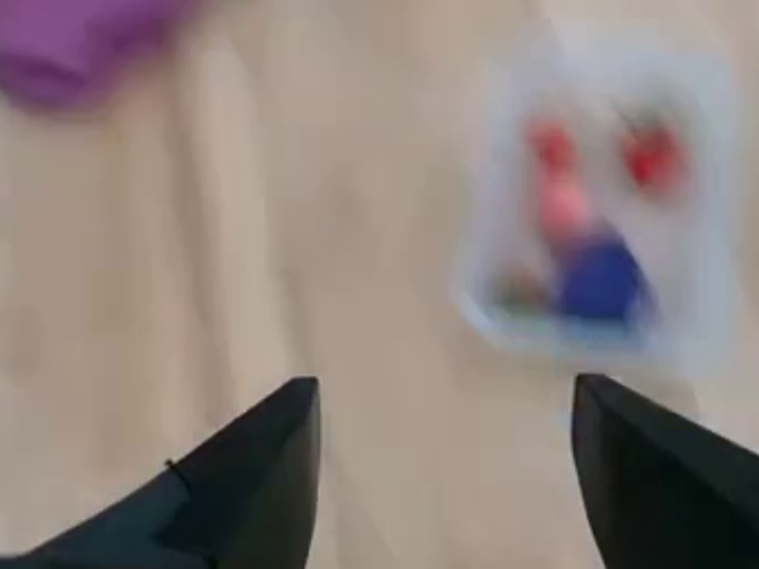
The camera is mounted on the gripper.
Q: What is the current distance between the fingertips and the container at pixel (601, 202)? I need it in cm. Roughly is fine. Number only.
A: 33
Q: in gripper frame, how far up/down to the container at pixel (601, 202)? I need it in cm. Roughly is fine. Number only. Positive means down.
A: 5
